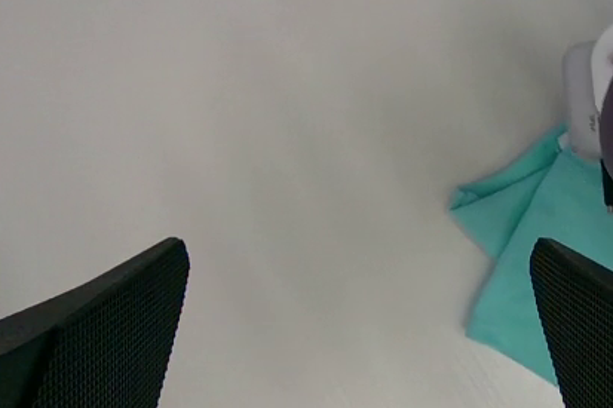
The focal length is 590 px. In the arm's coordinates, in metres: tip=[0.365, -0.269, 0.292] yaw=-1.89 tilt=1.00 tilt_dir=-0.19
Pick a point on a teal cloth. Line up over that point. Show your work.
Teal cloth: pixel (545, 196)
Spot straight below the gripper: (440, 252)
Offset right in the picture: about 0.072 m
Offset up in the picture: about 0.036 m
Picture right, in the arm's axes = (cos(yaw), sin(yaw)) = (cos(-1.89), sin(-1.89)) = (-0.314, -0.949)
Picture up, in the arm's axes = (-sin(yaw), cos(yaw)) = (0.949, -0.314)
Move = offset right * picture right + offset up * picture up = 0.072 * (-0.314, -0.949) + 0.036 * (0.949, -0.314) = (0.012, -0.080) m
Target = tip + move = (0.365, -0.269) + (0.012, -0.080) = (0.377, -0.349) m
Distance to move = sqrt(0.012^2 + (-0.080)^2) = 0.081 m
Lined up before moving (within 0.02 m)? 0.081 >= 0.02, so no
